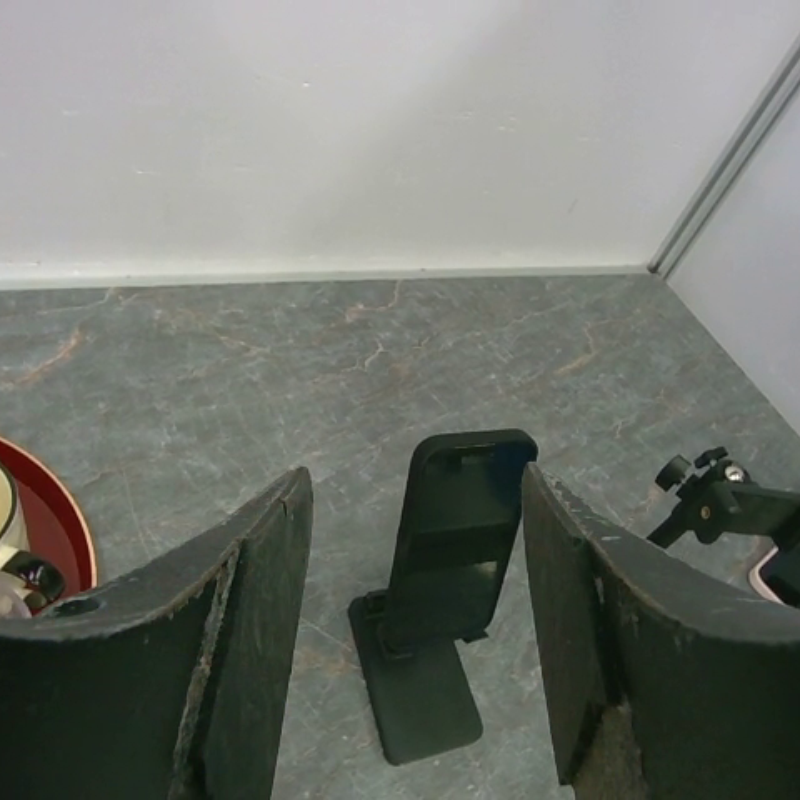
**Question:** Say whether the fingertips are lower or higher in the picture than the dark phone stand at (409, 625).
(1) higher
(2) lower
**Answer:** (1) higher

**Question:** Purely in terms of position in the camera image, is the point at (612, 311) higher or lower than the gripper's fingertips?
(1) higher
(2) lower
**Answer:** (1) higher

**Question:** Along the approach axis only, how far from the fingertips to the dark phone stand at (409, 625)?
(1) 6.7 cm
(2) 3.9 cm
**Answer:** (1) 6.7 cm

